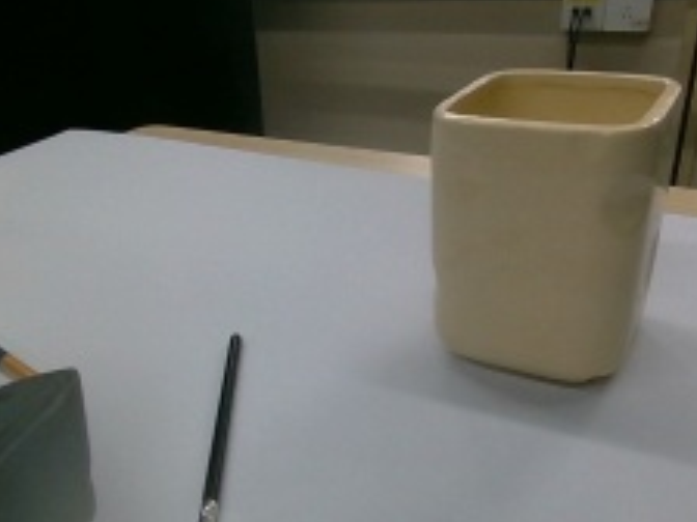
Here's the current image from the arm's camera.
* **the cream square cup span:** 0.131 m
* **the cream square cup width, estimated:** 0.084 m
* **sensor-to-cream square cup distance:** 0.244 m
